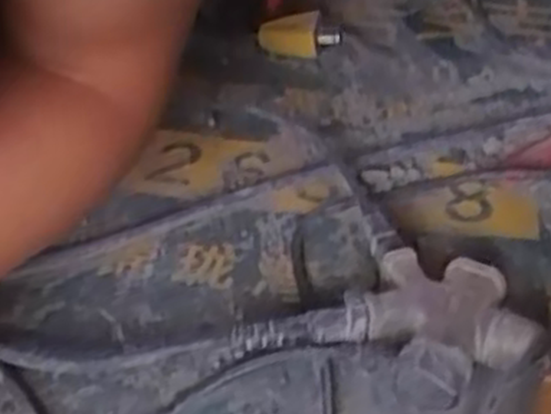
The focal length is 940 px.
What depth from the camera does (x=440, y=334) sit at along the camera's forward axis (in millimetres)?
467

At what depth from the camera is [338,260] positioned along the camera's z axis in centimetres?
54.4

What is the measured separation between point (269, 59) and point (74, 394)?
311mm

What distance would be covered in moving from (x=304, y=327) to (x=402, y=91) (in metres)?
0.246

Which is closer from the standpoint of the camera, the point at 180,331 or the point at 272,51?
the point at 180,331

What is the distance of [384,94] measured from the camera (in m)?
0.662

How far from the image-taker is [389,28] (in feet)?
2.356

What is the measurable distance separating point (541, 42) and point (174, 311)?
36.8 cm

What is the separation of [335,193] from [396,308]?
122 millimetres

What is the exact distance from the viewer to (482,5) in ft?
2.458

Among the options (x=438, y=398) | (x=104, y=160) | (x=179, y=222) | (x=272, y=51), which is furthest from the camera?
(x=272, y=51)

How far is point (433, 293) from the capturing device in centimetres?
49.4

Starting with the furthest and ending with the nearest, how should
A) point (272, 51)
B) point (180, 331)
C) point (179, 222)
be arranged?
point (272, 51), point (179, 222), point (180, 331)

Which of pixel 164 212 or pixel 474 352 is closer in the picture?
pixel 474 352

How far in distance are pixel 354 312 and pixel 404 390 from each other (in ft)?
0.151

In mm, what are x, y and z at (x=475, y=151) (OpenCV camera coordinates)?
(132, -37, 612)

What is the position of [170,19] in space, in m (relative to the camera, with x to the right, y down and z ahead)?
(-0.041, -0.074, 0.369)

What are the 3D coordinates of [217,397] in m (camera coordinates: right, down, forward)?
(-0.029, 0.095, 0.474)

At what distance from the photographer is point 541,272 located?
0.537 metres

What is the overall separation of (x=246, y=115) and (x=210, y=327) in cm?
17.9

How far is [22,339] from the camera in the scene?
51.1cm

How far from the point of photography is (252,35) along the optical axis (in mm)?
721

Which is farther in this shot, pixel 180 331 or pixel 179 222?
pixel 179 222
